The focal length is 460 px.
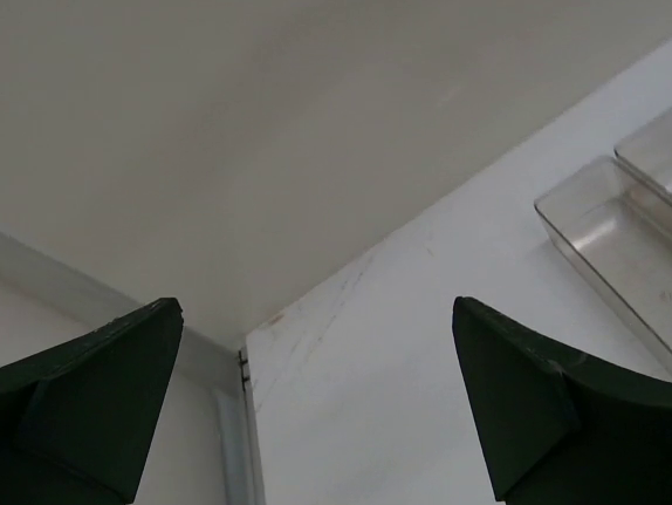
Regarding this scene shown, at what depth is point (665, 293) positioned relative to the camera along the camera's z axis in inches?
14.97

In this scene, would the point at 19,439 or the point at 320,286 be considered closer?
the point at 19,439

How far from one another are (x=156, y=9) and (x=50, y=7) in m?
0.080

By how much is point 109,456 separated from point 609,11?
23.15 inches

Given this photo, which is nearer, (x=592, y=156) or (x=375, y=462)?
(x=375, y=462)

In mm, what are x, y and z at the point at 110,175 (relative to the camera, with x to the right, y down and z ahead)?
(-231, -79, 465)

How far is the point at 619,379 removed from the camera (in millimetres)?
79

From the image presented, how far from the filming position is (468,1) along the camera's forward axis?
439 mm

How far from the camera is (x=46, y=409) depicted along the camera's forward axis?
0.266ft

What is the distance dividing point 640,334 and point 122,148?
1.633 feet

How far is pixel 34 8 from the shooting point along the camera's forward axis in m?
0.360

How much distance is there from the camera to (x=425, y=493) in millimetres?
406

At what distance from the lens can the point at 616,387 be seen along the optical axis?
0.074m

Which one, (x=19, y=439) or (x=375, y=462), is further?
(x=375, y=462)

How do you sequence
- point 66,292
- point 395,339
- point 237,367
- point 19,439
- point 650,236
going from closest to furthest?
point 19,439, point 650,236, point 395,339, point 66,292, point 237,367

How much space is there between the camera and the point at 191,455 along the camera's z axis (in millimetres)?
590

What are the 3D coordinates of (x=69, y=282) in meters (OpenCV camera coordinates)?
(-0.322, 0.037, 0.546)

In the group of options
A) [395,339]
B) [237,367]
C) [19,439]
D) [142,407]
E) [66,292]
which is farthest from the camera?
[237,367]

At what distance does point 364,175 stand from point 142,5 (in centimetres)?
27.9

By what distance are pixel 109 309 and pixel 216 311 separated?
0.135 metres

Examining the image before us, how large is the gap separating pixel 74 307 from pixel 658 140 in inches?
25.96

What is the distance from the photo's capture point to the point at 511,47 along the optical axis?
480 mm

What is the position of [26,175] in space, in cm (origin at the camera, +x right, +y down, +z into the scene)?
(-30.5, -7.6, 44.4)
